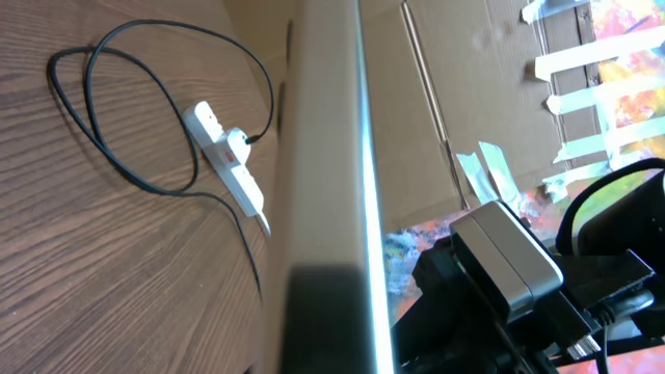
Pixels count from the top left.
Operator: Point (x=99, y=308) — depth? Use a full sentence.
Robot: Measured from the camera, point (x=99, y=308) is 0.274 m away.
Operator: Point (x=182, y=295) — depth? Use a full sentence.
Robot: Measured from the camera, point (x=182, y=295) is 0.372 m away.
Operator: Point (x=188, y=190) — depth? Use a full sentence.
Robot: Measured from the camera, point (x=188, y=190) is 0.451 m away.
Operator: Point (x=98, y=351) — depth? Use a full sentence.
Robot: Measured from the camera, point (x=98, y=351) is 0.261 m away.
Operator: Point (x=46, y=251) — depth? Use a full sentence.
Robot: Measured from the camera, point (x=46, y=251) is 0.248 m away.
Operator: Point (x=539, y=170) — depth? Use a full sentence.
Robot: Measured from the camera, point (x=539, y=170) is 0.983 m away.
